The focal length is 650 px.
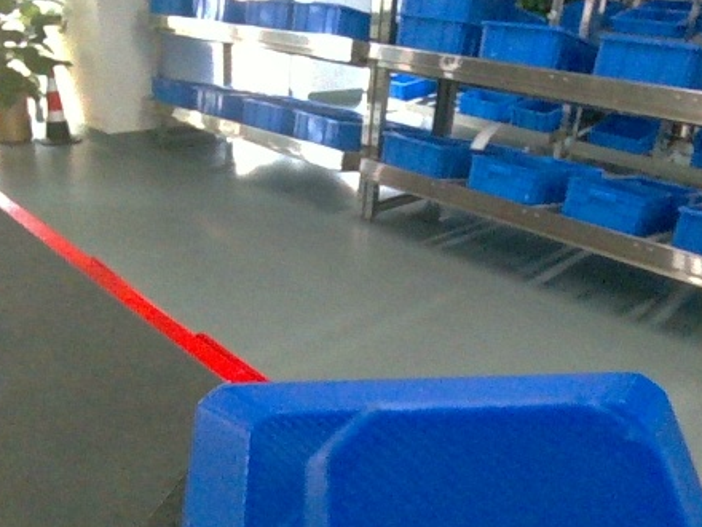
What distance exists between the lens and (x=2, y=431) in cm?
54.1

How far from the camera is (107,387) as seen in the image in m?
0.62

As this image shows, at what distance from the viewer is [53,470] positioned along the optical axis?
501mm

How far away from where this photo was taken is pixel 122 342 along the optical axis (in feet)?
2.28

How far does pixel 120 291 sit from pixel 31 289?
0.11 metres

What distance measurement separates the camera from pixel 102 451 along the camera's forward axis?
0.53 metres

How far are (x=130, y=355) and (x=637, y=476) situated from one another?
66.7cm

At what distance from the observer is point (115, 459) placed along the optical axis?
1.703 feet

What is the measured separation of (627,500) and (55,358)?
2.242 feet

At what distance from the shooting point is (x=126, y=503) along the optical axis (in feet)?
1.56

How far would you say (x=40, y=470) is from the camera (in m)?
0.50

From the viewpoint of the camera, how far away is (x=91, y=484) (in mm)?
491

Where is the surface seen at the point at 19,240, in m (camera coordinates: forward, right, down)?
(0.935, -0.480, -0.033)

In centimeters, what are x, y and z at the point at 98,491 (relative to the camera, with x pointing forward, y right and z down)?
(48.4, -19.4, 17.5)

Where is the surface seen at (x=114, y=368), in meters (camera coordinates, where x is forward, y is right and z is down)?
(0.648, -0.240, 0.107)
